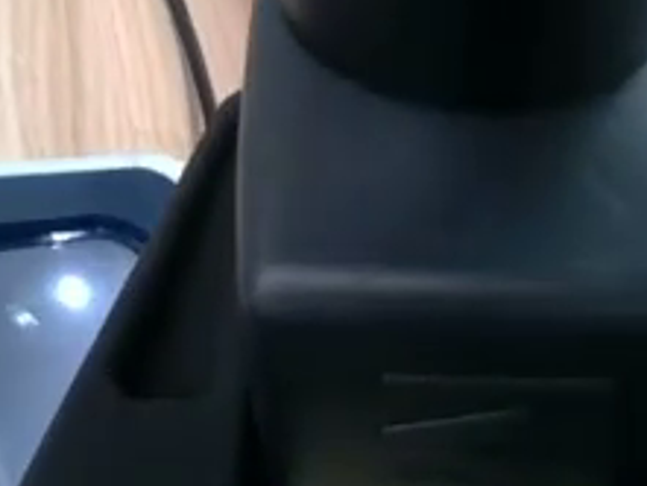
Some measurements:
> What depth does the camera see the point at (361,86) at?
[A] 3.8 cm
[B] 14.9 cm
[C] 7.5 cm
[C]
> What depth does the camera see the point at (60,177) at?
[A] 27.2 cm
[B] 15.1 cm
[B]
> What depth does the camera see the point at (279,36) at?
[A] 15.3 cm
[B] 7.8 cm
[B]
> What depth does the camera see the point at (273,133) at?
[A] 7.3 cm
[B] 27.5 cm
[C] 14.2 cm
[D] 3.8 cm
[A]
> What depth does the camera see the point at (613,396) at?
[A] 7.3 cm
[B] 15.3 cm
[A]
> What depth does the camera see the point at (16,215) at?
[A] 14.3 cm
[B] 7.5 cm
[A]
